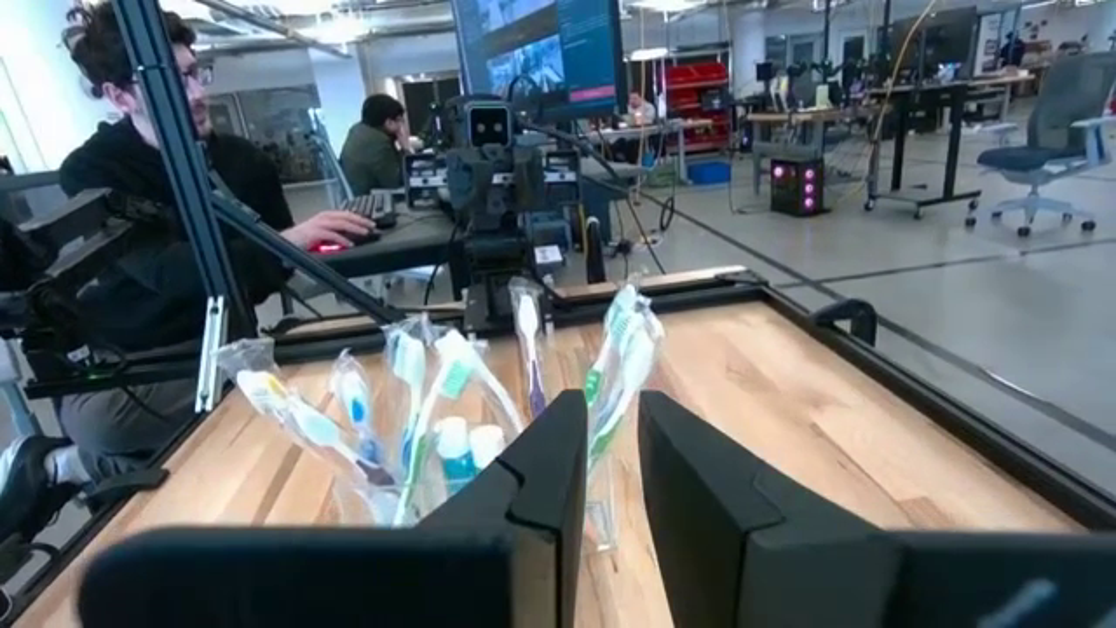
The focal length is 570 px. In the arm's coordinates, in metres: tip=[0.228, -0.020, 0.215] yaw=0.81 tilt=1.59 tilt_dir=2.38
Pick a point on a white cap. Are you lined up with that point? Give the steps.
White cap: at (485, 436)
Where the gripper would land if lowered vertically: below the picture
Offset right in the picture ~ -0.072 m
Offset up in the picture ~ 0.225 m
Picture right, in the arm's axes = (cos(yaw), sin(yaw)) = (cos(0.81), sin(0.81)) = (0.689, 0.724)
Picture up, in the arm's axes = (-sin(yaw), cos(yaw)) = (-0.724, 0.689)
Move = offset right * picture right + offset up * picture up = -0.072 * (0.689, 0.724) + 0.225 * (-0.724, 0.689) = (-0.213, 0.103) m
New position = tip + move = (0.228, -0.020) + (-0.213, 0.103) = (0.015, 0.083) m
Length of the move = sqrt((-0.213)**2 + 0.103**2) = 0.237 m
Lined up (within 0.02 m)? 0.237 >= 0.02, so no
